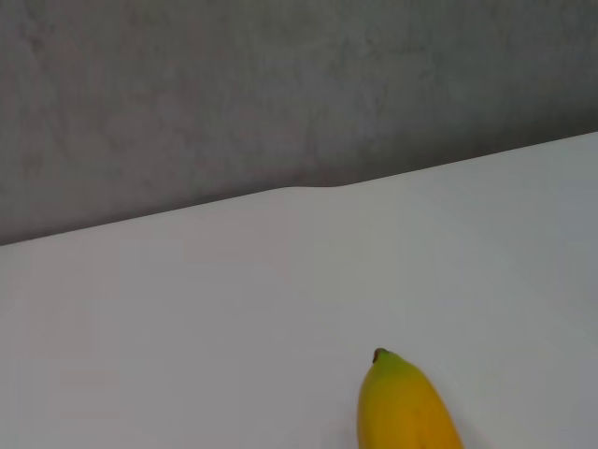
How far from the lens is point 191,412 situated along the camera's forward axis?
32.4 centimetres

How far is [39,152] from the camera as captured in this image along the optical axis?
46.1 centimetres

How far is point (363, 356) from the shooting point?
34.2 cm

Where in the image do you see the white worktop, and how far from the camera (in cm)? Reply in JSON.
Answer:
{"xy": [234, 298], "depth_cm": 38.9}

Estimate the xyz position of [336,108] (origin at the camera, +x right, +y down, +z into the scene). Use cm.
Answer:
(3.9, -10.3, 49.8)

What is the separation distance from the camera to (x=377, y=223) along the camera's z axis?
1.452 ft

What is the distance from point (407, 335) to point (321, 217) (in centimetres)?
13.8

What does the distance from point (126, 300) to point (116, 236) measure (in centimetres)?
8.7

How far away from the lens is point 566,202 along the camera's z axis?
1.437 feet

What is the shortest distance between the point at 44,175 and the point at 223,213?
0.488 feet

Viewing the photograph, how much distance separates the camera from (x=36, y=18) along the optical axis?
419 millimetres

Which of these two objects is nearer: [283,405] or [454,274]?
[283,405]

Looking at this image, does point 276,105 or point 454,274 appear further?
point 276,105

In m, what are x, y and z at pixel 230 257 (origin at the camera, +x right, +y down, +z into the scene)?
(-0.047, 0.023, 0.426)

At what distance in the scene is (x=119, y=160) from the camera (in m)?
0.477

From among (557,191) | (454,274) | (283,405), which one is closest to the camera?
(283,405)

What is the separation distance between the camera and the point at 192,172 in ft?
1.625

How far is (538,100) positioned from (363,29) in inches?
7.39
